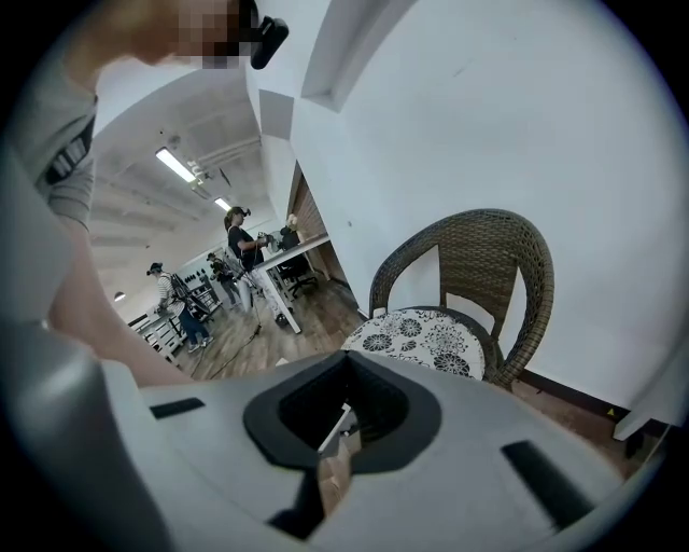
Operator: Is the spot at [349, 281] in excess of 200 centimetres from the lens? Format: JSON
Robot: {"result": false}
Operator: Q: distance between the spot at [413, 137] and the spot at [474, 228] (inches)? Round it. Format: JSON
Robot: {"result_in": 14}
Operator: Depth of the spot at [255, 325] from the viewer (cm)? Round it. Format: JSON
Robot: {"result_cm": 215}
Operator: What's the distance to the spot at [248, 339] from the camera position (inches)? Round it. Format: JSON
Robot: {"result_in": 71}
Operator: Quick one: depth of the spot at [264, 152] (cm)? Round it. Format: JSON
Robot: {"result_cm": 233}
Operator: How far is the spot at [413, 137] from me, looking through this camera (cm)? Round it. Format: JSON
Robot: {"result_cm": 43}
